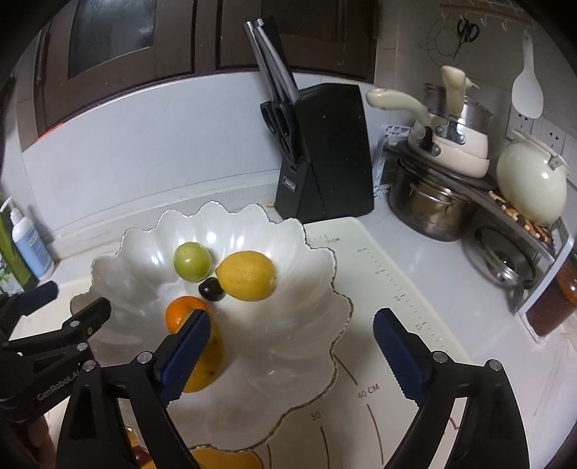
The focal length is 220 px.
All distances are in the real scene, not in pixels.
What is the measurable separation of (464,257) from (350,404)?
344 mm

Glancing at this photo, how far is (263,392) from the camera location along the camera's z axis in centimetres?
16.1

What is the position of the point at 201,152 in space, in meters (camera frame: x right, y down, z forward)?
(-0.152, -0.162, 0.329)

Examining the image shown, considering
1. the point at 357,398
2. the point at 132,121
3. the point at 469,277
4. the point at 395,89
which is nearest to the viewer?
the point at 357,398

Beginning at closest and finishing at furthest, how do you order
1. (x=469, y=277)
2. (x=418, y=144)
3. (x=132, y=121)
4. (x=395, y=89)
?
(x=132, y=121) → (x=469, y=277) → (x=418, y=144) → (x=395, y=89)

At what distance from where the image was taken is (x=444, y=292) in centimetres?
26.9

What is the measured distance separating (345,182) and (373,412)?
31.2cm

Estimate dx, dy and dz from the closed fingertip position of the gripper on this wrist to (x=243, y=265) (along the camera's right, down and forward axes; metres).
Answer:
(-0.049, -0.019, 0.089)

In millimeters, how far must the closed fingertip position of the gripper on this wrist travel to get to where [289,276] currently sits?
123

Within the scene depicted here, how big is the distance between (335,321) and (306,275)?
0.073 meters

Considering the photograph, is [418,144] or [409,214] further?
[409,214]

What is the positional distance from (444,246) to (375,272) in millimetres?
188

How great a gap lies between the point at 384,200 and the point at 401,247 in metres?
0.161

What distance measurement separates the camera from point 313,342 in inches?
7.03

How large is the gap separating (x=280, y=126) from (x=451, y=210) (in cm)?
31.3

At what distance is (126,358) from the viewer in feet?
0.540

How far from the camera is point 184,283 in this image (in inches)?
10.21

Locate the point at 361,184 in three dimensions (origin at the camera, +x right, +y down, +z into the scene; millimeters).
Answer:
(117, -107, 351)

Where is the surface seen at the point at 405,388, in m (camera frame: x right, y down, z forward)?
(0.046, 0.056, 0.067)

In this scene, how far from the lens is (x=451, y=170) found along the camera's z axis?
0.288 meters

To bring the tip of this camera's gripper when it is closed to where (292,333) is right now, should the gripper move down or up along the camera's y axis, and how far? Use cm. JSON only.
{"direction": "down", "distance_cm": 4.6}

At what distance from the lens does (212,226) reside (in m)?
0.283

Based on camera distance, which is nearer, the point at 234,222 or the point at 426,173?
the point at 234,222

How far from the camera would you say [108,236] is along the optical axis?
0.317m

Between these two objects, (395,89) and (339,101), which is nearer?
(339,101)

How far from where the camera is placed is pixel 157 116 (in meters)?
0.256

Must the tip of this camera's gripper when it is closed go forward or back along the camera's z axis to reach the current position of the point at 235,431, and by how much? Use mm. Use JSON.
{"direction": "back", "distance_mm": 18}
